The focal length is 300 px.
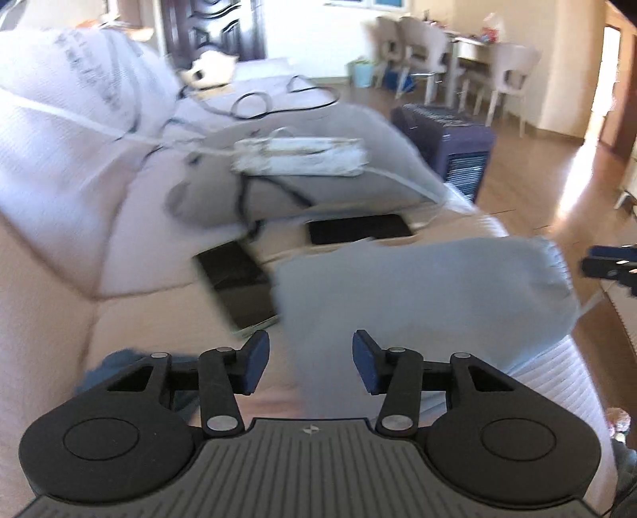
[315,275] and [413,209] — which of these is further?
[413,209]

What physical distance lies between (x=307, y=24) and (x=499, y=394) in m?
3.394

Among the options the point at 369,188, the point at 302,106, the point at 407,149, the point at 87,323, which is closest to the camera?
the point at 87,323

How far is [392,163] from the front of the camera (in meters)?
0.410

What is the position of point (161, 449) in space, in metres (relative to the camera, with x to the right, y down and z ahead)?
(-0.031, 0.038, 0.048)

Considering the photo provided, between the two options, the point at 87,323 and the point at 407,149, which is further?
the point at 407,149

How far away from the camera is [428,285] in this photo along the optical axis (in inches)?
10.52

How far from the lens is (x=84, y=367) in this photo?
0.789 ft

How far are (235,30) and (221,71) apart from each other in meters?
2.033

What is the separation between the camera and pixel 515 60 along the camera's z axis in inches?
56.45

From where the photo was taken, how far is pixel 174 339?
0.945ft

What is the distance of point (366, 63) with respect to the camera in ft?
8.497

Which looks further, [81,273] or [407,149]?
[407,149]

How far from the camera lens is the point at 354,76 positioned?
2.710m

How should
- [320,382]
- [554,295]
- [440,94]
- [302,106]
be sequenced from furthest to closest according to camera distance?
1. [440,94]
2. [302,106]
3. [554,295]
4. [320,382]

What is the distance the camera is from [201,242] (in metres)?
0.393

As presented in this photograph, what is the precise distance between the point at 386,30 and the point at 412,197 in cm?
276.4

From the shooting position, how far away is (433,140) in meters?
0.697

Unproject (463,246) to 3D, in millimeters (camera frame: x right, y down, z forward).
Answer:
(162, -21, 285)

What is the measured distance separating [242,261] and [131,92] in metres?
0.674

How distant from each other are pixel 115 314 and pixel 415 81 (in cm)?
301.9

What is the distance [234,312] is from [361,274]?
0.462 feet

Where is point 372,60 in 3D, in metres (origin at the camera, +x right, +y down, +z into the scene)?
(0.692, -2.274, 2.682)
